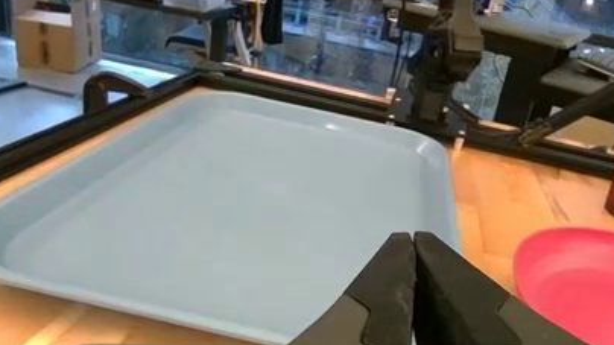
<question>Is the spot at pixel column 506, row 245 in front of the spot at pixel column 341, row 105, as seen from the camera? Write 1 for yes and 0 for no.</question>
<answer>1</answer>
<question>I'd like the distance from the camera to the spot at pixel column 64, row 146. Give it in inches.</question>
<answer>20.8 inches or so.</answer>
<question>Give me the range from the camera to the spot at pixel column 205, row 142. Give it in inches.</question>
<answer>Close to 24.2 inches.</answer>
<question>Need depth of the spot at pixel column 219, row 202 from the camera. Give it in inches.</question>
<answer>19.0 inches.</answer>
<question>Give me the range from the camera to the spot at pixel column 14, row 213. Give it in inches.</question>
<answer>About 15.4 inches.</answer>
